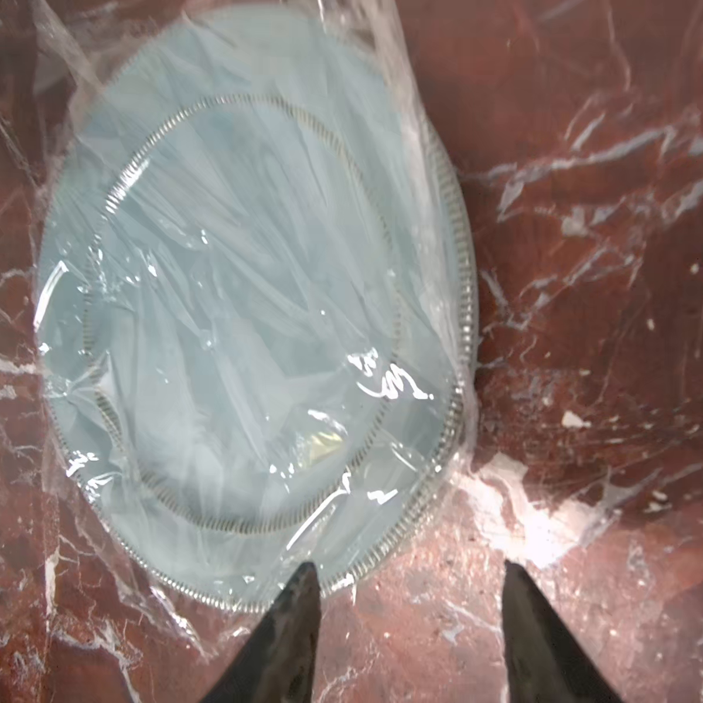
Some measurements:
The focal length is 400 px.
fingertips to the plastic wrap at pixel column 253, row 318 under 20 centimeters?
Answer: yes
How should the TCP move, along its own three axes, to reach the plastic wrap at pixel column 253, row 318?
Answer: 6.4 centimeters to the left, 2.8 centimeters up, 8.8 centimeters forward
